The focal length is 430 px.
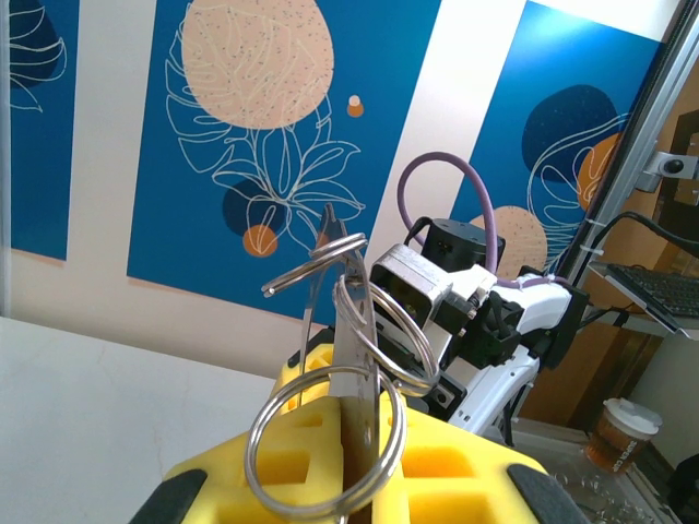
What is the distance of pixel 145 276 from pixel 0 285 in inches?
10.71

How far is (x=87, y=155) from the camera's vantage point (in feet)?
2.377

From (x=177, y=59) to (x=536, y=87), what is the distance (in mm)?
572

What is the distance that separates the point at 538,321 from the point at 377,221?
34.9 centimetres

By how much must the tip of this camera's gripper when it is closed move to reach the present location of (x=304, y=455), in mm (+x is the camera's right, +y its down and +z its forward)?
(-9, -3, -23)

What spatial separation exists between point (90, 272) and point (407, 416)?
871 millimetres

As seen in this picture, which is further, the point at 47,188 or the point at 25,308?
the point at 25,308

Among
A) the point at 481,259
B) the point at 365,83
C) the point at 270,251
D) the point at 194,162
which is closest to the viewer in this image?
the point at 481,259

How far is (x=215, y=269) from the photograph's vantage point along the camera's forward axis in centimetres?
79.2

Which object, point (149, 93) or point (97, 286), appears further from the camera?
point (97, 286)

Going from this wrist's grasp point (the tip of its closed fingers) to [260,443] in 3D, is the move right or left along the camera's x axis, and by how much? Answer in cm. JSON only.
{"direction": "left", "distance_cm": 1.7}

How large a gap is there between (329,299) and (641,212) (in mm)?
652

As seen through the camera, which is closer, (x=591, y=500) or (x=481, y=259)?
(x=481, y=259)

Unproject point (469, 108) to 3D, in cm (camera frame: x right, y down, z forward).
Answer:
(19.3, -24.8, 69.4)

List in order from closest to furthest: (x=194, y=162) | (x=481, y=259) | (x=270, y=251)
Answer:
(x=481, y=259)
(x=194, y=162)
(x=270, y=251)

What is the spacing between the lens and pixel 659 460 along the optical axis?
2269mm

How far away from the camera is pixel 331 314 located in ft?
2.694

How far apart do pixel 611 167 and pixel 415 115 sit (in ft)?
1.122

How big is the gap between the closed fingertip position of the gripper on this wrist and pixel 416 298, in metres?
0.144

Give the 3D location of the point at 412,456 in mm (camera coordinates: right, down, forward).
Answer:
(10, 33, 71)

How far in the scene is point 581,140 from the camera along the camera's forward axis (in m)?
0.711

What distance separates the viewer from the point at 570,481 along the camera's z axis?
0.785 m

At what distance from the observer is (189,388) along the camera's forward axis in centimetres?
75.3

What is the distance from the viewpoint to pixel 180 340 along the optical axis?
0.840 metres

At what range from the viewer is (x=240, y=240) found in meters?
0.773

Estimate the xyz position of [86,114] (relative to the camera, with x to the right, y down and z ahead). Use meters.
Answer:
(-0.434, -0.243, 0.702)

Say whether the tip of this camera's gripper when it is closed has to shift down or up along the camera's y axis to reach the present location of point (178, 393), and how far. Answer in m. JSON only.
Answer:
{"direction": "down", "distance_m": 0.192}
